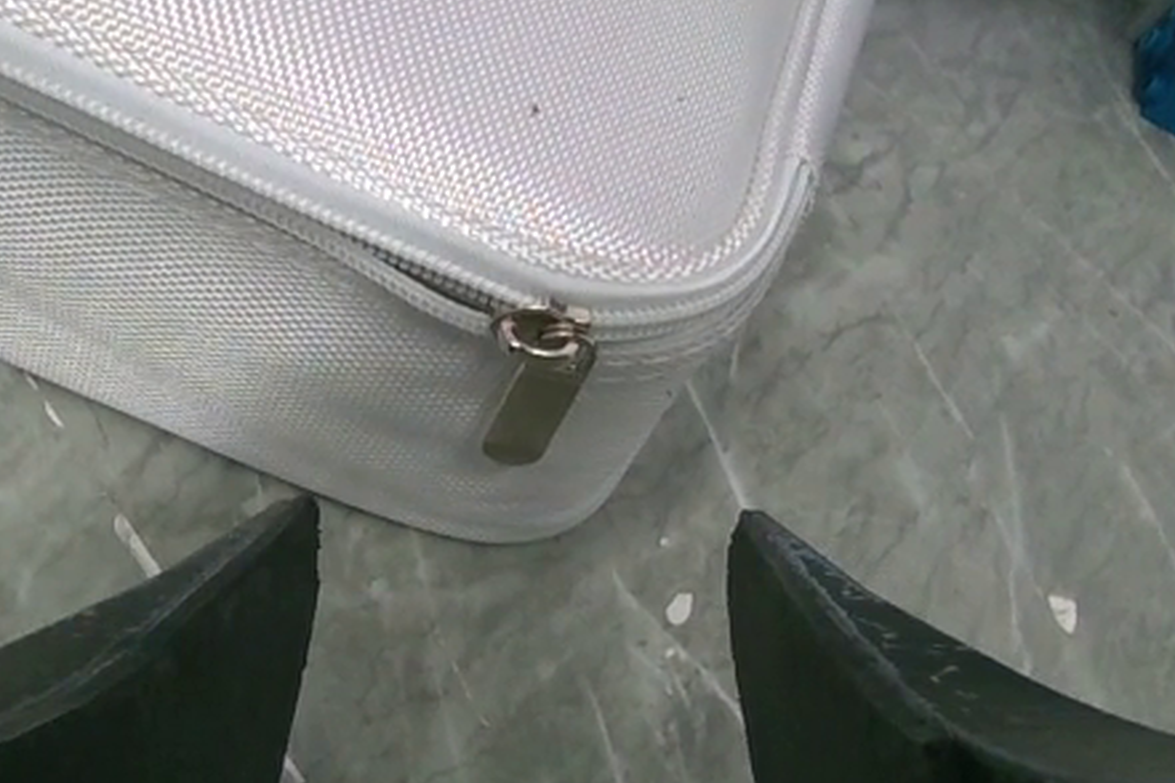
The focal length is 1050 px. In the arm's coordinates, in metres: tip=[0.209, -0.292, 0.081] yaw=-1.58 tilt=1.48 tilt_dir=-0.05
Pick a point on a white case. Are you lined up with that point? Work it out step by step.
White case: at (201, 86)
Spot straight below the gripper: (416, 675)
Offset right in the picture ≈ -0.054 m
Offset up in the picture ≈ 0.044 m
Picture right, in the arm's axes = (cos(yaw), sin(yaw)) = (cos(-1.58), sin(-1.58)) = (-0.009, -1.000)
Picture up, in the arm's axes = (-sin(yaw), cos(yaw)) = (1.000, -0.009)
Move = offset right × picture right + offset up × picture up = -0.054 × (-0.009, -1.000) + 0.044 × (1.000, -0.009) = (0.044, 0.054) m
Target = tip + move = (0.209, -0.292) + (0.044, 0.054) = (0.253, -0.238) m
Distance to move = √(0.044² + 0.054²) = 0.070 m
Lined up (within 0.02 m)? 0.070 ≥ 0.02, so no
